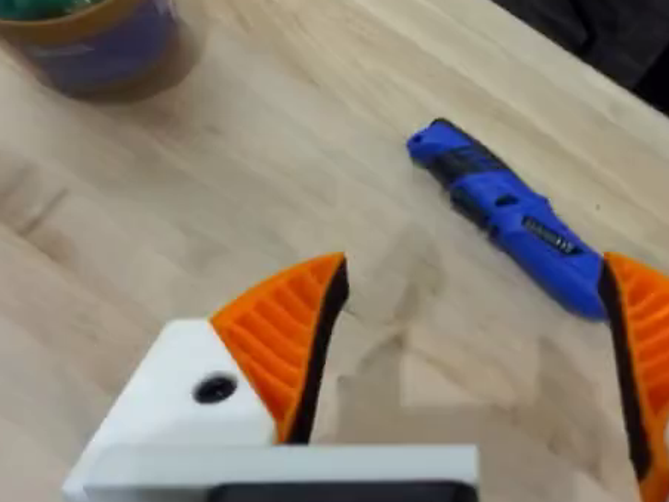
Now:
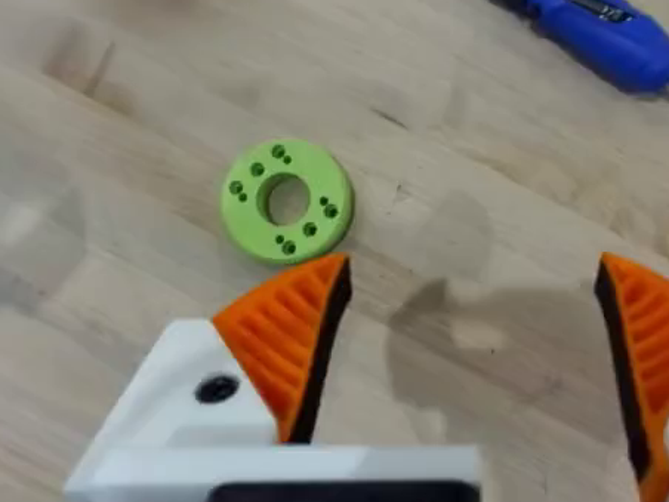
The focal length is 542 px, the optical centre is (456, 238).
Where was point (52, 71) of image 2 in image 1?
out of view
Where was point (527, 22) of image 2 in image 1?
[486, 234]
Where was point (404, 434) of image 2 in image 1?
out of view
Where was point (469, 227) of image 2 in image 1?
[407, 432]
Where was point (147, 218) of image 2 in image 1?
[55, 384]
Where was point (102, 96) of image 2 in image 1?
[42, 245]
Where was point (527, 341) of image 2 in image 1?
out of view
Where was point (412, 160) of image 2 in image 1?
[358, 354]
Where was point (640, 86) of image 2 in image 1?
[585, 313]
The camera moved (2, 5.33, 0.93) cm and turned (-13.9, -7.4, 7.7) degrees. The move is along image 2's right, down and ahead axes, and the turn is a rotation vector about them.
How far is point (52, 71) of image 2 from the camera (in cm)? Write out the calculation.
In image 1: out of view, so can't triangulate
Depth by eye ≈ 43.0 cm
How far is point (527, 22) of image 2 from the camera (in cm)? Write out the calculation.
In image 1: (486, 234)
Lens distortion: small
Without the rotation = (486, 234) rotated by (13.9, 7.4, -7.7) degrees = (549, 90)
Disparity in y = 90 - 22 = 68 px
Pixels from centre = 90 - 238 = -148 px
Depth = (focal length · move down - pixels from centre · move ahead) / disparity = (542 · 5.33 - (-148) · 0.93) / 68 = (2888.86 - (-137.64)) / 68 = 3026.5 / 68 = 44.5 cm
